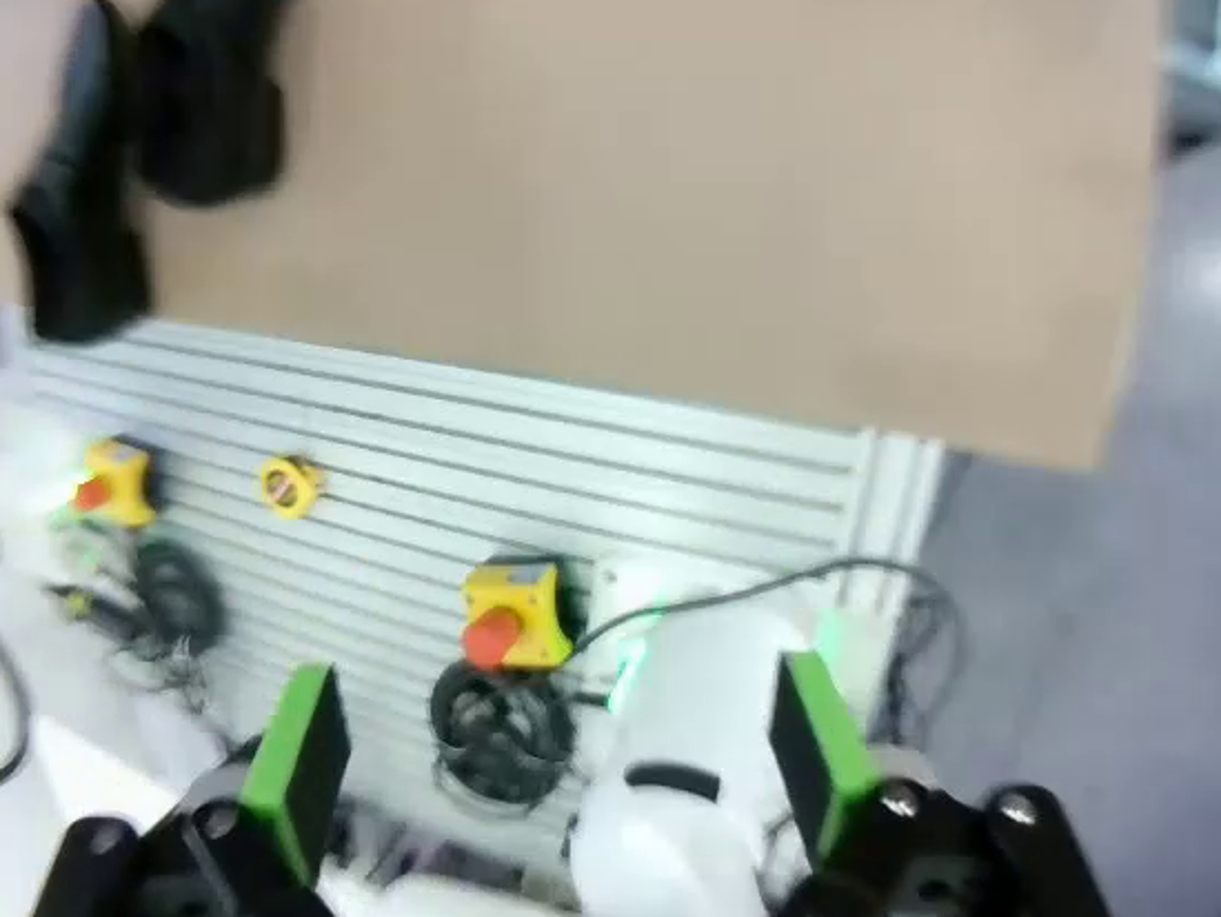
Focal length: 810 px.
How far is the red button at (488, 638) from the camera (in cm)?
64.5
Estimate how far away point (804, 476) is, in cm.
56.6
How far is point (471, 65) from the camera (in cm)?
42.3
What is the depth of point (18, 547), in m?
0.794
